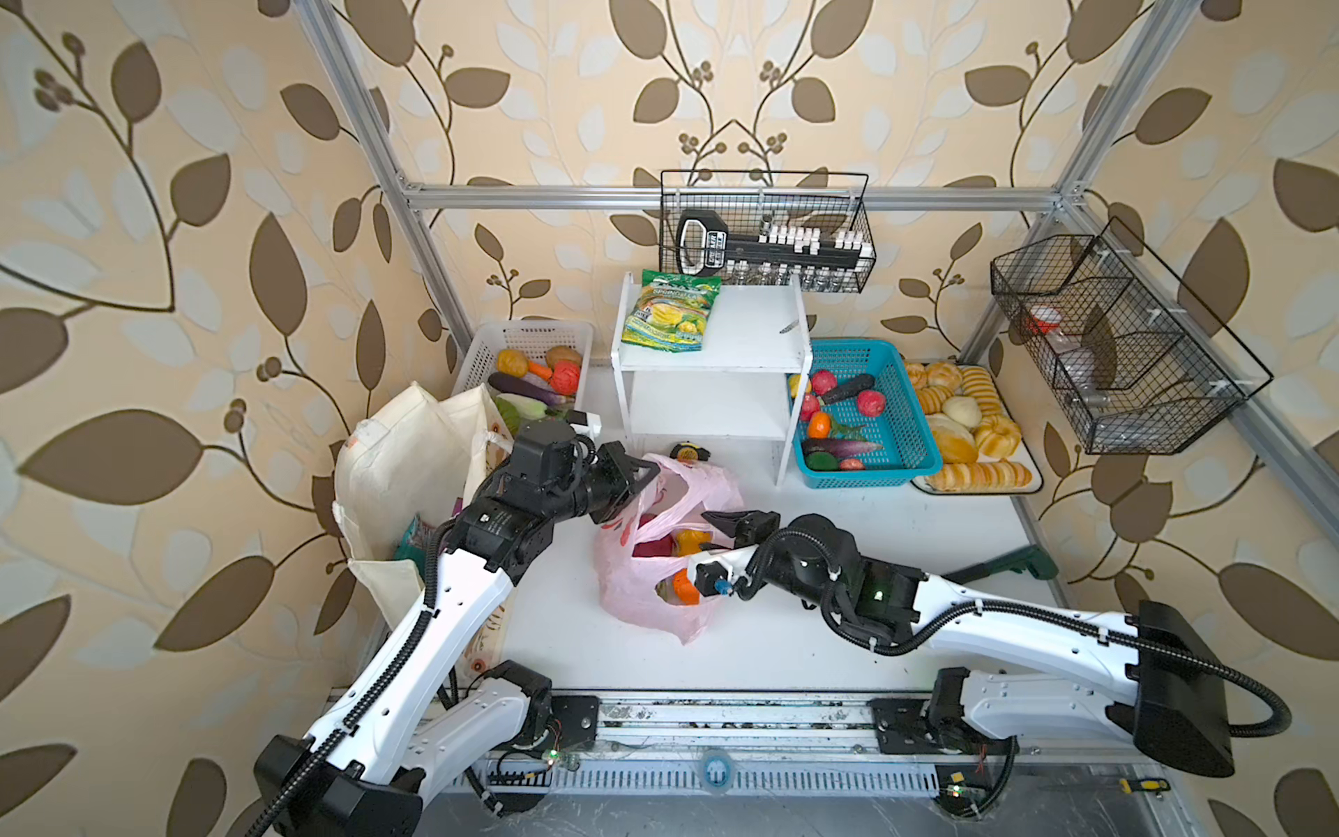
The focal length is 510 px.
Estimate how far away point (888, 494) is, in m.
0.991
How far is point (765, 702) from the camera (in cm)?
78.0
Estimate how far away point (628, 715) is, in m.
0.762
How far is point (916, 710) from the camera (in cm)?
75.9
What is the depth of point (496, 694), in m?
0.619
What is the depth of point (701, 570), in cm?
58.6
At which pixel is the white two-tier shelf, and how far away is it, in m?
(732, 390), 0.962 m
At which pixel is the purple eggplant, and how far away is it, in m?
(503, 383), 1.136 m
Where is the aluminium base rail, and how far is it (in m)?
(643, 744), 0.739 m
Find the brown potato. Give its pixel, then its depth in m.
(509, 363), 1.139 m
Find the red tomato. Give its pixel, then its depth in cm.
(565, 376), 109.1 cm
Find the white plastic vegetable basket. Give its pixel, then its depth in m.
(478, 365), 1.115 m
